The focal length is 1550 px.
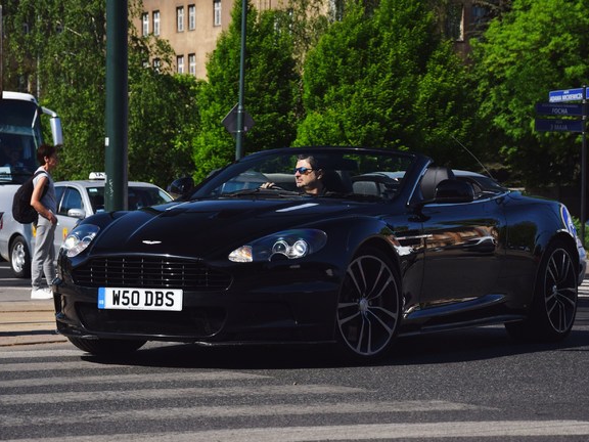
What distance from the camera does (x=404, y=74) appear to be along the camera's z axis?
57414mm

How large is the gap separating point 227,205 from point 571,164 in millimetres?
49578

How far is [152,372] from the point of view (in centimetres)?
909

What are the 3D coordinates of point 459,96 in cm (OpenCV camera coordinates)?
(611, -460, 5742)

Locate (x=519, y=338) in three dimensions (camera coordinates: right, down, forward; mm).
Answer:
(1696, 881, 11667)

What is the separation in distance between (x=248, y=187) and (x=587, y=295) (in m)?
10.2

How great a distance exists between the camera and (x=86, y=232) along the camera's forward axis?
969 centimetres

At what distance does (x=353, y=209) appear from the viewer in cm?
975

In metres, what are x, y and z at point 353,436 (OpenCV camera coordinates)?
(0.25, 0.92, 6.61)

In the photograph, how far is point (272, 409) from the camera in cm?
746

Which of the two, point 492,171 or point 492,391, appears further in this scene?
point 492,171

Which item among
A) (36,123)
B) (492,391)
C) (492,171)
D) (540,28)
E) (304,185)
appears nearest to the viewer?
(492,391)

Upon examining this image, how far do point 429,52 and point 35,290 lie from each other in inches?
1684

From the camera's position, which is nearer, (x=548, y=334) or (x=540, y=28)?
(x=548, y=334)

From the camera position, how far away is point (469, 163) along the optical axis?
60.0 meters

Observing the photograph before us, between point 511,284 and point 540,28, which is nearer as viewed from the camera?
point 511,284

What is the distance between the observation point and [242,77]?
38.5 m

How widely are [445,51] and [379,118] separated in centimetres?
375

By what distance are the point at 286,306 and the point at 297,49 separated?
62372 mm

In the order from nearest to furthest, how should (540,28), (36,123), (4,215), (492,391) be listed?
(492,391) → (4,215) → (36,123) → (540,28)

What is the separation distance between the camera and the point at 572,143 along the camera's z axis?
53644 millimetres

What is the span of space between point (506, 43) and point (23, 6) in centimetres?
1977

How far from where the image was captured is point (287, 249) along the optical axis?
29.7 ft
